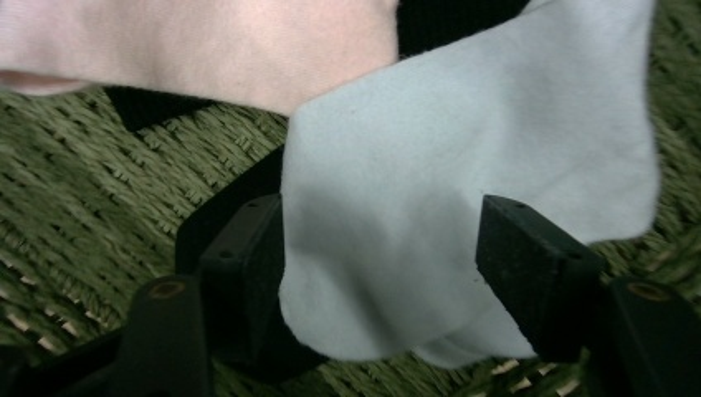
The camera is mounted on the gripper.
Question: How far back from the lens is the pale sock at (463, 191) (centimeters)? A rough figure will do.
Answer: The range from the camera to the pale sock at (463, 191) is 11 cm.

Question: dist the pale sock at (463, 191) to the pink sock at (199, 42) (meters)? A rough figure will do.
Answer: A straight line from the pale sock at (463, 191) to the pink sock at (199, 42) would be 0.09 m long.

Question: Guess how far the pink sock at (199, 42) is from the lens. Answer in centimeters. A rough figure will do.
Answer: The camera is separated from the pink sock at (199, 42) by 11 cm.

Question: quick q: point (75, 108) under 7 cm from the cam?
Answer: no

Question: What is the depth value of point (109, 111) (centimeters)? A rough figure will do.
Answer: Point (109, 111) has a depth from the camera of 13 cm.

